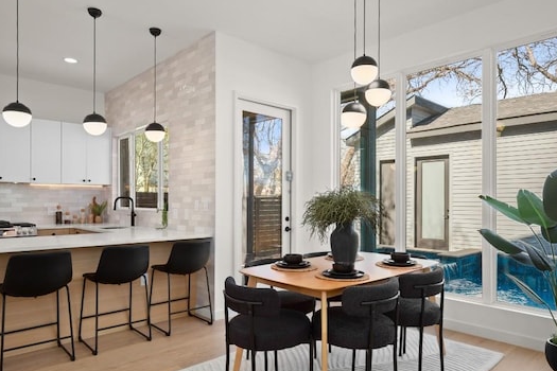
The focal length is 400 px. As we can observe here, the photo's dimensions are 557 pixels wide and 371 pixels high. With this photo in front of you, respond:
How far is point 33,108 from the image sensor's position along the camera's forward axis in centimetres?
607

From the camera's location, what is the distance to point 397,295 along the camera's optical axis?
95.2 inches

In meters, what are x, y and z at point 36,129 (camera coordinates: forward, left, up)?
(5.83, 3.48, 0.80)

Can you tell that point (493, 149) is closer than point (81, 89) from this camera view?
Yes

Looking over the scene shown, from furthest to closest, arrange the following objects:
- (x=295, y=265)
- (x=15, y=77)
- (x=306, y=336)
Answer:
(x=15, y=77) → (x=295, y=265) → (x=306, y=336)

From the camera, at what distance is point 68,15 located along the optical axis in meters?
4.02

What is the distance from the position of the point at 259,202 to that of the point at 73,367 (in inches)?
100

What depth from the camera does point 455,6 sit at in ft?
12.6

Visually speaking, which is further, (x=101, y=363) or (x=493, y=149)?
(x=493, y=149)

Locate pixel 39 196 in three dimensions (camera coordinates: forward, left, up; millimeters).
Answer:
(6157, 3651, -173)

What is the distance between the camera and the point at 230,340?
2425mm

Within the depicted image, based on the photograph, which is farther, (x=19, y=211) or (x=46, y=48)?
(x=19, y=211)

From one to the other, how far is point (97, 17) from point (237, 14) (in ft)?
4.56

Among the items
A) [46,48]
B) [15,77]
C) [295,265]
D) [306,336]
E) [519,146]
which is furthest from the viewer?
[15,77]

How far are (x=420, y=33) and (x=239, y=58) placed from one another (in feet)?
6.48

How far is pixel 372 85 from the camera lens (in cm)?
308

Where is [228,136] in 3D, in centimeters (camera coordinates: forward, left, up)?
(448, 55, 54)

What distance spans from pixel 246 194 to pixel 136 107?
7.92ft

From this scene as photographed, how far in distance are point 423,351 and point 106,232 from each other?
378 cm

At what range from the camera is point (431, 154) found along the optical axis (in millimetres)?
4280

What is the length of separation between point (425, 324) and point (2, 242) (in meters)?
3.53

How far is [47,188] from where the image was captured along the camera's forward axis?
20.4 feet

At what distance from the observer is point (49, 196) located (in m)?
6.25
